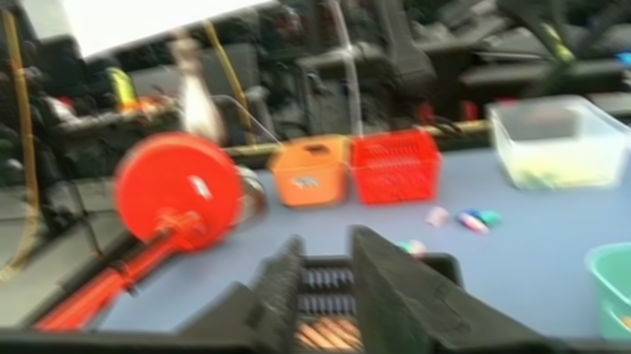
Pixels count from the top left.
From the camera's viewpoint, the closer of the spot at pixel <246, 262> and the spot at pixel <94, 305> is the spot at pixel <94, 305>.
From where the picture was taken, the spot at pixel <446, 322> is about 63mm away.
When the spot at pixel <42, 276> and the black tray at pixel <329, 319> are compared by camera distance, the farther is the spot at pixel <42, 276>.
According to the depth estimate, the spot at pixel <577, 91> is 914mm from the camera.
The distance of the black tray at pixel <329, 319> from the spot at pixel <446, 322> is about 314mm.
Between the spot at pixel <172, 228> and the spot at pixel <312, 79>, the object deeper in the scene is the spot at pixel <312, 79>.
